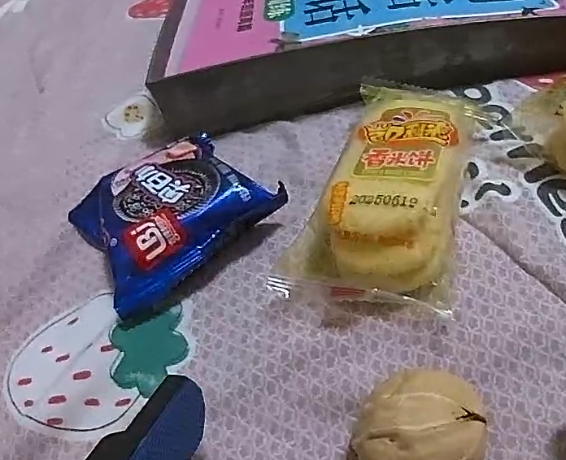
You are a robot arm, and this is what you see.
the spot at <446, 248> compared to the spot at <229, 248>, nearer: The spot at <446, 248>.
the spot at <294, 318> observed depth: 158 millimeters.
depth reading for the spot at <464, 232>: 163 millimeters.
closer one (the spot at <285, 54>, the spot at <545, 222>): The spot at <545, 222>.
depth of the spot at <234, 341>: 157 millimeters.
